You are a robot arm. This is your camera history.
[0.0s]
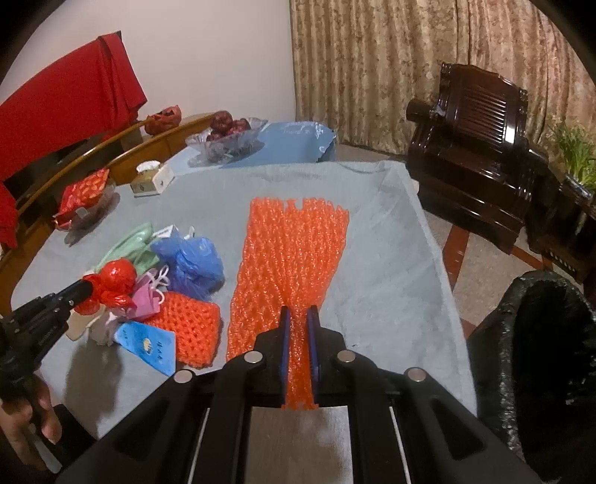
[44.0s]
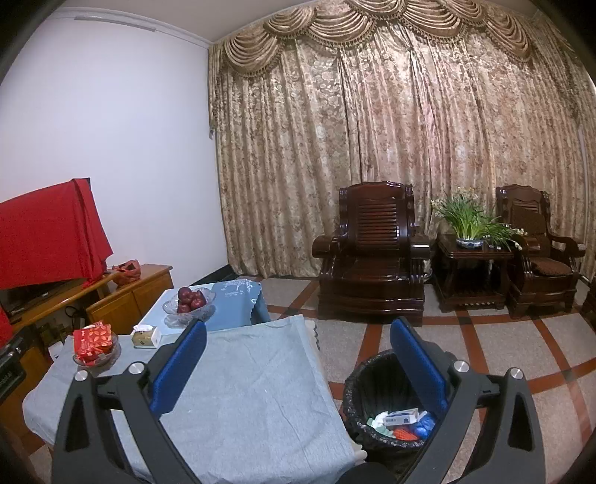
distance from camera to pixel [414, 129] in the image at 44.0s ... 175.8 centimeters
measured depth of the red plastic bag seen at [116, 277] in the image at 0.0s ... 18.8 centimeters
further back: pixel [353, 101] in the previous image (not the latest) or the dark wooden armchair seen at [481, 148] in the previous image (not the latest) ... pixel [353, 101] in the previous image (not the latest)
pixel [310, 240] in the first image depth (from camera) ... 13.9 centimeters
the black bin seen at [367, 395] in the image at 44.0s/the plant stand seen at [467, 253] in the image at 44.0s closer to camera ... the black bin
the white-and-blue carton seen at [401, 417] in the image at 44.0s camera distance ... 50.0 centimeters
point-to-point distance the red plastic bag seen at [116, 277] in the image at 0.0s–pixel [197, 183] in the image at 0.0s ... 39.7 centimeters
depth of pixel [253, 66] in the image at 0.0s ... 159.6 centimeters
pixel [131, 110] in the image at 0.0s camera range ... 82.6 centimeters
